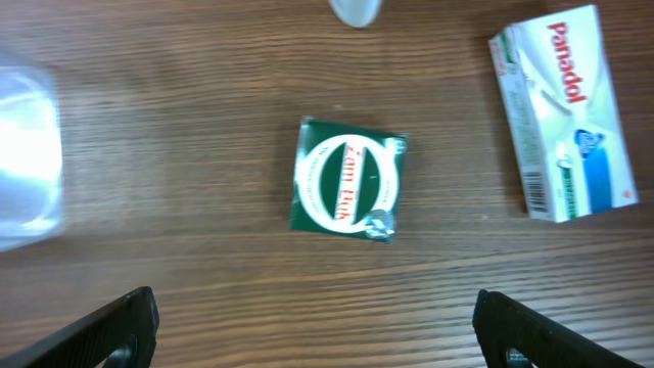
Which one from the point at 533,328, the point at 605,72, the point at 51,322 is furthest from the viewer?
the point at 51,322

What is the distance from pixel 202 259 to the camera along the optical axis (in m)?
0.21

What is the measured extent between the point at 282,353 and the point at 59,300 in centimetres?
14.7

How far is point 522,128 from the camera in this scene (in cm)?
20.4

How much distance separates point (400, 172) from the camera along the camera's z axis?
189mm

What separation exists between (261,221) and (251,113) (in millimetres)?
69

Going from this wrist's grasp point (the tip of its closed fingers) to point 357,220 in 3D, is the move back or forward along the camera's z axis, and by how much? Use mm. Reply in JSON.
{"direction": "forward", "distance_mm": 96}

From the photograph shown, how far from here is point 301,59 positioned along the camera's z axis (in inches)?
8.41

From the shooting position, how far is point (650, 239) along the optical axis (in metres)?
0.22

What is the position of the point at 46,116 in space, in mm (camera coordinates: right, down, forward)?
(-177, -43, 209)

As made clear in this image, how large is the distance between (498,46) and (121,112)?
242mm

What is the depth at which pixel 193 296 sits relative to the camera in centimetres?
21.3

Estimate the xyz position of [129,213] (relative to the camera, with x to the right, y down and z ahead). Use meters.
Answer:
(-0.125, 0.019, 0.211)

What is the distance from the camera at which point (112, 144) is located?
0.691ft

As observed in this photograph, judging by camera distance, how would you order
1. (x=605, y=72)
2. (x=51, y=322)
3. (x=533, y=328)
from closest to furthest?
(x=533, y=328) < (x=605, y=72) < (x=51, y=322)

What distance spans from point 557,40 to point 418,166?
105 millimetres

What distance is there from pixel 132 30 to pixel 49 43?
5.3 cm

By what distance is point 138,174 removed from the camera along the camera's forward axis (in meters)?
0.21

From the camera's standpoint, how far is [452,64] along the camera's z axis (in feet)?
0.71

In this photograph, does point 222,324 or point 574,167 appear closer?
point 574,167

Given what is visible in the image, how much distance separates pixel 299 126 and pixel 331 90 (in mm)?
31

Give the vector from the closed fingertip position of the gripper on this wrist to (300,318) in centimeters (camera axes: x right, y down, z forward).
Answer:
(-1.5, 5.3, 12.0)

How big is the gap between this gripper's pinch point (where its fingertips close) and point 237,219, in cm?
13.1

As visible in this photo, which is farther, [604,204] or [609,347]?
[609,347]

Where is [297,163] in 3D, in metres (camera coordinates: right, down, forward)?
(-0.015, -0.011, 0.188)

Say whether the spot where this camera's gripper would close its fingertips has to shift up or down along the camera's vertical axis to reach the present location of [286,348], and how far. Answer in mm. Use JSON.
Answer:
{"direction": "down", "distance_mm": 73}
